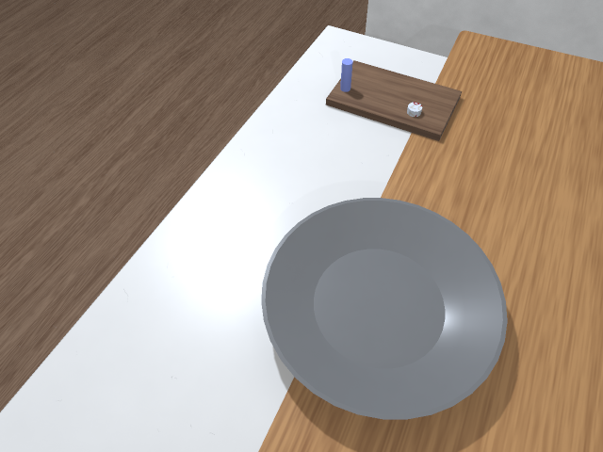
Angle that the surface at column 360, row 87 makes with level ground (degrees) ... 0 deg
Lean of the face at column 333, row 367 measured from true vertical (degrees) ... 61 deg
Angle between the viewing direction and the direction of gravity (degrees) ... 35 deg
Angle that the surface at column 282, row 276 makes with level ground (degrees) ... 33 deg
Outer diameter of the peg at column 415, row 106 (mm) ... 14 millimetres
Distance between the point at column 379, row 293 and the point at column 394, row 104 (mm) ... 220 millimetres
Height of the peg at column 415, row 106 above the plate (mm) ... 7 millimetres
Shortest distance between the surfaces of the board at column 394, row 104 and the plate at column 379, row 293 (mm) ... 108 millimetres
